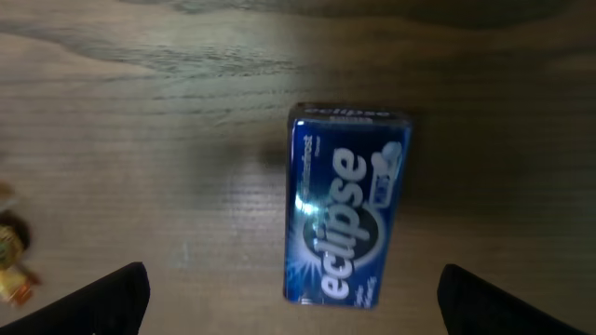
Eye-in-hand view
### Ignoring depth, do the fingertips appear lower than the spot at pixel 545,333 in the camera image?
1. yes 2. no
2

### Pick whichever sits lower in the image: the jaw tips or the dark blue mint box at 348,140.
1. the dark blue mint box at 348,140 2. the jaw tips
2

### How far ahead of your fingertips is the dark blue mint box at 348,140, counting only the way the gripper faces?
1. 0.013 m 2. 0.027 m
1

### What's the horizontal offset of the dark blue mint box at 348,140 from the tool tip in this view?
Right 0.015 m

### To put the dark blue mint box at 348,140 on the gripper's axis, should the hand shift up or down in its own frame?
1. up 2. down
1

